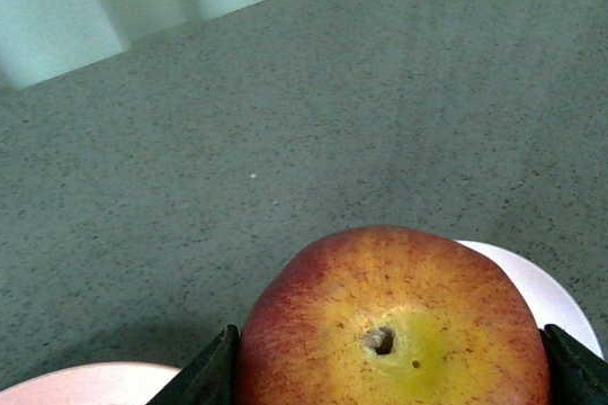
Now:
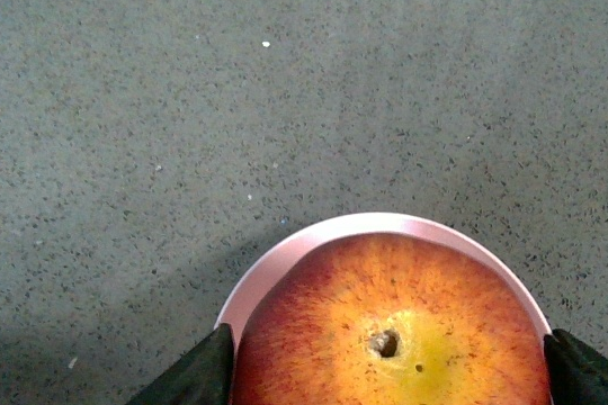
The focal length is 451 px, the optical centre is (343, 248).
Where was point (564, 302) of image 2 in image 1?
[603, 316]
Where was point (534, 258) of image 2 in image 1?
[577, 280]
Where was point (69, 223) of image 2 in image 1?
[210, 244]
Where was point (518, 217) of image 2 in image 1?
[563, 247]
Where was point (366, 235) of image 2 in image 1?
moved
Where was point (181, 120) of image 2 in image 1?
[290, 166]
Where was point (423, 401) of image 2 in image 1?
moved
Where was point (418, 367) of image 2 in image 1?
moved
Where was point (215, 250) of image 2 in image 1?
hidden
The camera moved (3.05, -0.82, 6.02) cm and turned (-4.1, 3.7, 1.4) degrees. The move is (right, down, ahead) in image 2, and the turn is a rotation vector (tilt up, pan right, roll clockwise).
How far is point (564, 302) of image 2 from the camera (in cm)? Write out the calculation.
Same point in image 1: (603, 316)
Lens distortion: small
Without the rotation = (603, 316) rotated by (4.1, -3.7, -1.4) degrees = (565, 276)
Shift in y = 276 - 302 = -26 px
Pixels from centre = 276 - 248 = 28 px
Depth = (focal length * move down - pixels from centre * move ahead) / shift = (451 * (-0.82) - 28 * 6.02) / (-26) = (-369.82 - 168.56) / (-26) = -538.38 / (-26) = 20.7 cm
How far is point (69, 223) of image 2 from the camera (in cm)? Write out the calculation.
Same point in image 1: (210, 244)
Lens distortion: small
Without the rotation = (210, 244) rotated by (4.1, -3.7, -1.4) degrees = (177, 215)
Shift in x = 177 - 69 = 108 px
Pixels from centre = 177 - 343 = -166 px
Depth = (focal length * move right - pixels from centre * move ahead) / shift = (451 * 3.05 - (-166) * 6.02) / 108 = (1375.55 - (-999.32)) / 108 = 2374.87 / 108 = 22.0 cm
